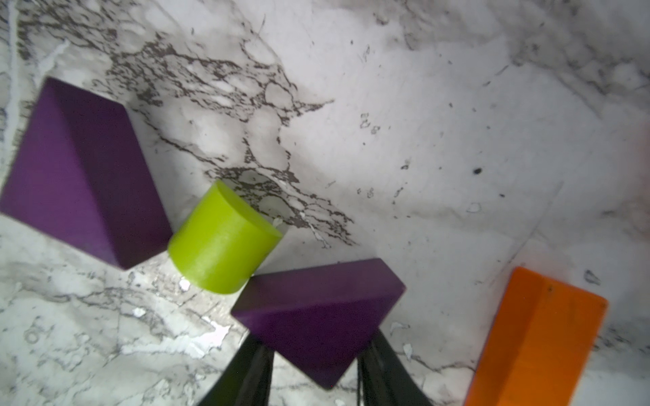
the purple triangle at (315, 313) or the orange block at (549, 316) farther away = orange block
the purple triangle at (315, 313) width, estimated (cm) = 4
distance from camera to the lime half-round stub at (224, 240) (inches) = 3
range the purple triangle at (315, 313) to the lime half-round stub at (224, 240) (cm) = 4
